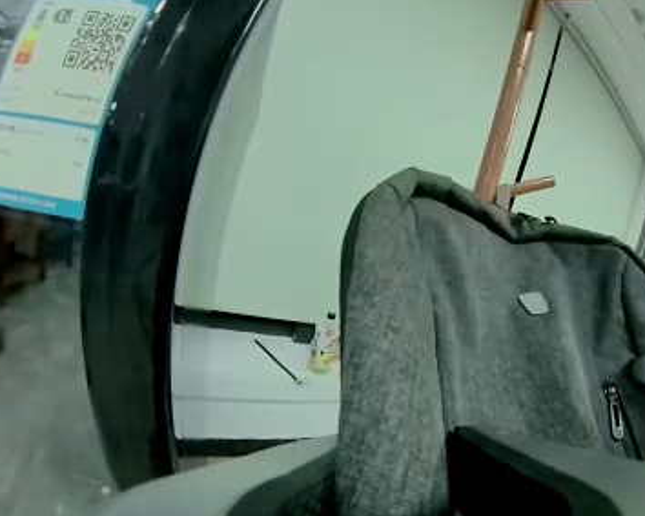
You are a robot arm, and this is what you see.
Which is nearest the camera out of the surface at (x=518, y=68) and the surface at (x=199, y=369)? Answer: The surface at (x=518, y=68)
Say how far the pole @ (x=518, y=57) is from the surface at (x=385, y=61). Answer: 76.3 cm
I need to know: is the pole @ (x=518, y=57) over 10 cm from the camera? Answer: Yes
